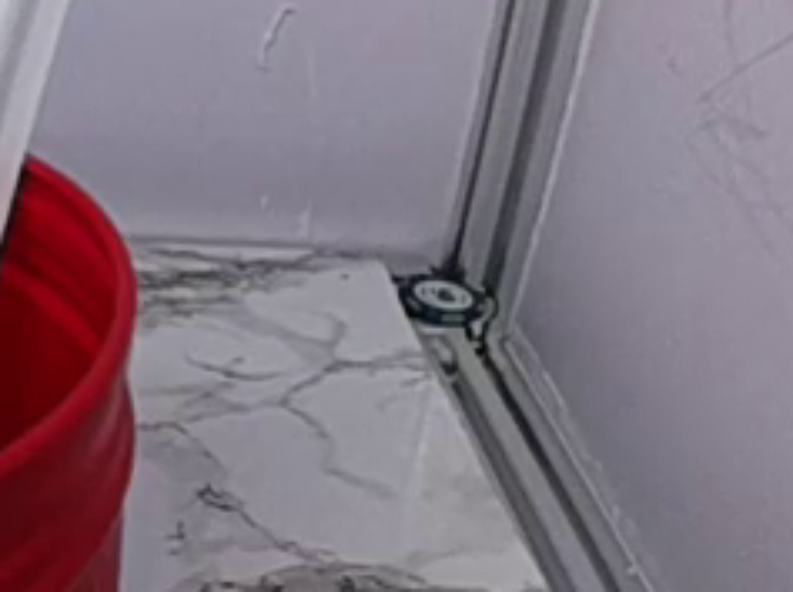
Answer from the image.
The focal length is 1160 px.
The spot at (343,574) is 0.000 metres above the work surface.
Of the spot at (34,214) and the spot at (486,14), the spot at (486,14) is lower.
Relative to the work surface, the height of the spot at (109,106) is 0.046 metres.
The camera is 0.217 metres above the work surface.
